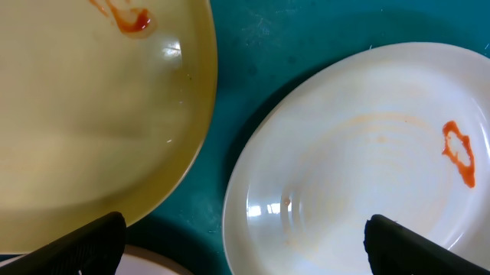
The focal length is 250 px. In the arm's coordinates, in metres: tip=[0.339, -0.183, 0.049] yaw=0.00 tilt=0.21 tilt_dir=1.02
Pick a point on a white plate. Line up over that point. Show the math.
White plate: pixel (360, 160)
Going straight down, the gripper lands at: (235, 179)
Offset right in the image ≈ 0.076 m
Offset up in the image ≈ 0.006 m
Image right, in the arm's axes = (cos(yaw), sin(yaw)) = (cos(0.00), sin(0.00)) = (1.000, 0.000)
Image up, in the arm's axes = (-sin(yaw), cos(yaw)) = (0.000, 1.000)
Move = offset right × image right + offset up × image up = 0.076 × (1.000, 0.000) + 0.006 × (0.000, 1.000) = (0.076, 0.006) m
New position = tip + move = (0.339, -0.183) + (0.076, 0.006) = (0.415, -0.177) m
Length of the move = √(0.076² + 0.006²) = 0.076 m
Already lined up (within 0.02 m)? 0.076 ≥ 0.02, so no
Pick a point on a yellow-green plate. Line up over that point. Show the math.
Yellow-green plate: pixel (93, 114)
Going straight down, the gripper lands at: (235, 179)
Offset right in the image ≈ -0.070 m
Offset up in the image ≈ 0.035 m
Image right, in the arm's axes = (cos(yaw), sin(yaw)) = (cos(0.00), sin(0.00)) = (1.000, 0.000)
Image up, in the arm's axes = (-sin(yaw), cos(yaw)) = (0.000, 1.000)
Move = offset right × image right + offset up × image up = -0.070 × (1.000, 0.000) + 0.035 × (0.000, 1.000) = (-0.070, 0.035) m
New position = tip + move = (0.339, -0.183) + (-0.070, 0.035) = (0.269, -0.148) m
Length of the move = √((-0.070)² + 0.035²) = 0.078 m
Already lined up (within 0.02 m)? 0.078 ≥ 0.02, so no
